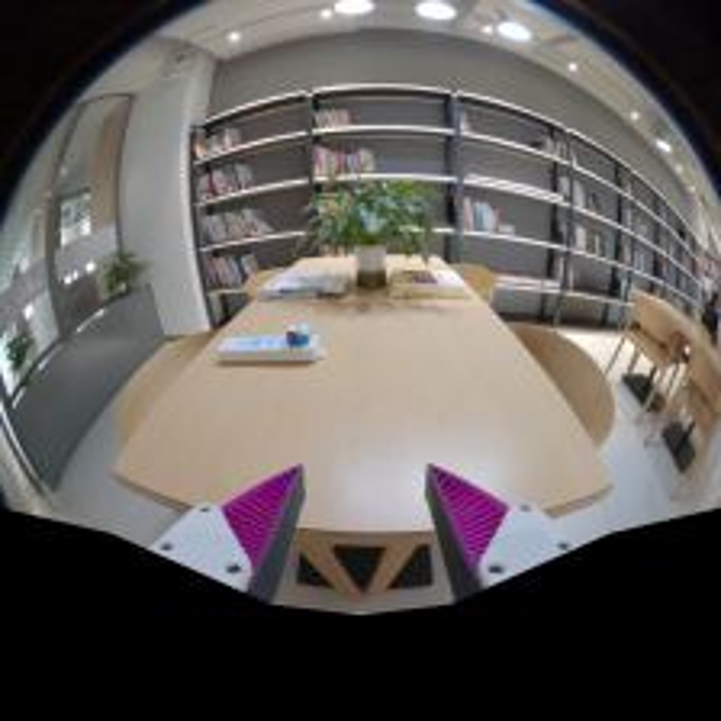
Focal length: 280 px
- What is the depth value of the spot at pixel (136,284)?
- roughly 1.91 metres
- Along the viewing direction, how far away is the spot at pixel (178,342)?
- roughly 0.64 metres
- How far is the spot at pixel (516,252) from where the picture was taken?
- roughly 2.17 metres
- Check whether the spot at pixel (584,288) lies at a greater depth than the spot at pixel (484,526). (yes/no)
- yes
- Compute the depth of the spot at pixel (510,342) in camera coordinates.
- roughly 0.52 metres
- How far does the camera sit from the spot at pixel (374,143)?
- roughly 1.76 metres
- What's the 3D distance the spot at pixel (374,143) to the spot at pixel (584,288)?
- roughly 2.46 metres
